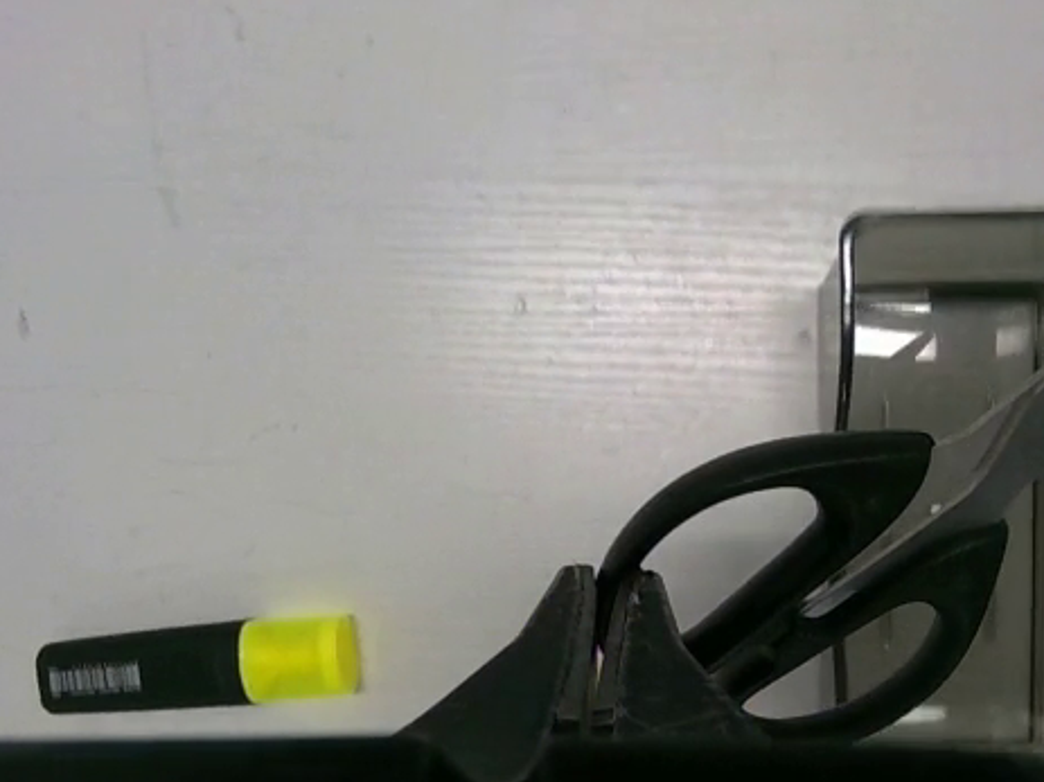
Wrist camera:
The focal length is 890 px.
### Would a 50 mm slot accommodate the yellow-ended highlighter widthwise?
yes

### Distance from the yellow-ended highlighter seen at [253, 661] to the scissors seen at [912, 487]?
It comes to 220 mm.

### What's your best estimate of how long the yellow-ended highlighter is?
Best guess, 105 mm.

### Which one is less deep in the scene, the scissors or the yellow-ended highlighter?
The nearer one is the scissors.

